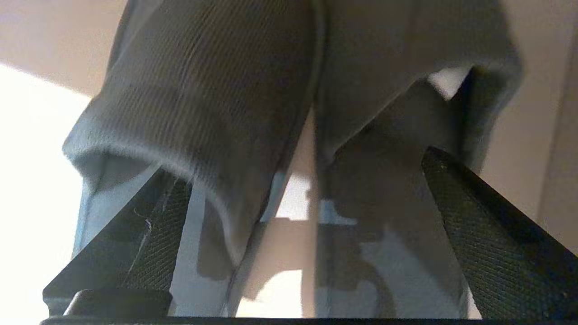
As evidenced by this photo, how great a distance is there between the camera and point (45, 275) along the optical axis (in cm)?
19.6

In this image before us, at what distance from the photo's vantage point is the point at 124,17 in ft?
0.48
